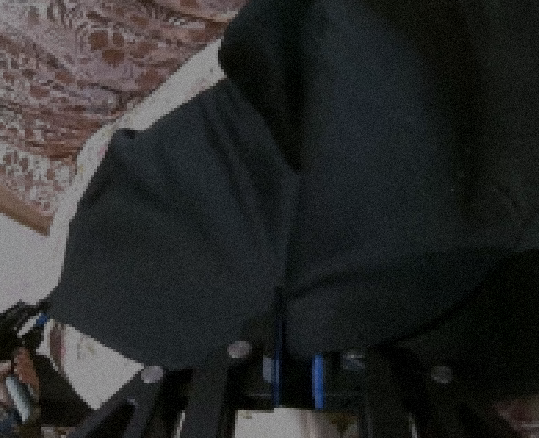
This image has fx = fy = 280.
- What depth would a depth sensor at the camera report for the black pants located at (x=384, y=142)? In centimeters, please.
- about 9.3 cm
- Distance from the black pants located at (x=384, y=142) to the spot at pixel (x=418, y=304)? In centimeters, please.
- about 5.9 cm
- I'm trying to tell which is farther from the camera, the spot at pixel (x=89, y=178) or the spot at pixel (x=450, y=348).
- the spot at pixel (x=89, y=178)
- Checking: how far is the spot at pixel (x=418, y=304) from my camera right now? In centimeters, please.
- about 8.2 cm
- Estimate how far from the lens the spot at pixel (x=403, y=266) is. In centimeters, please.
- about 8.7 cm
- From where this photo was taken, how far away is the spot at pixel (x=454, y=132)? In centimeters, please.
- about 8.5 cm
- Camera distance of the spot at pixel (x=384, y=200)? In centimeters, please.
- about 9.2 cm
